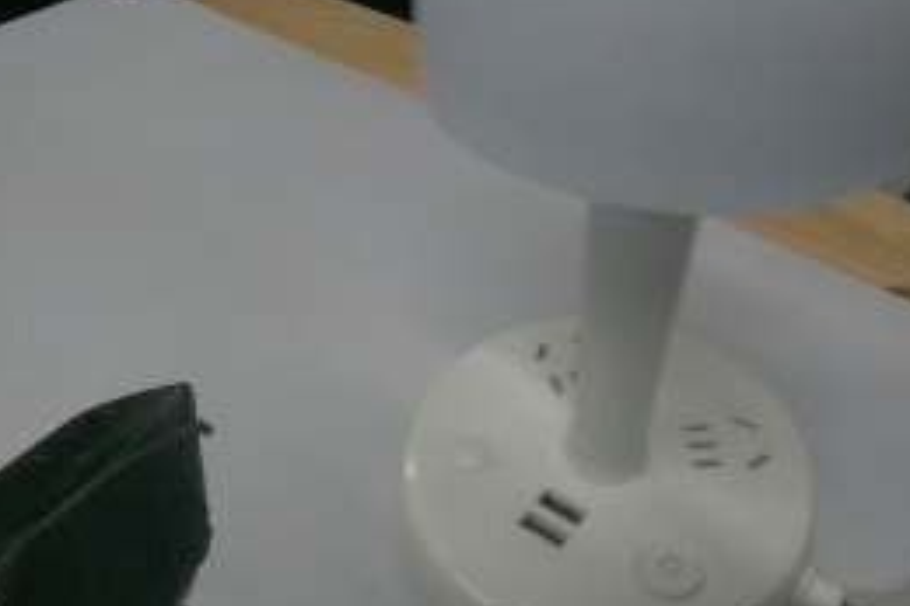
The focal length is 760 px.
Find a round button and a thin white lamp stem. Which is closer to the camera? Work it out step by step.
Round button: pixel (670, 565), depth ≈ 19.2 cm
Thin white lamp stem: pixel (638, 239), depth ≈ 15.4 cm
Depths: 15.4 < 19.2
Closer: thin white lamp stem
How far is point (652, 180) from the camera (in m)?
0.11
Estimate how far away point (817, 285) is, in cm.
31.0
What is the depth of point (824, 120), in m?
0.10
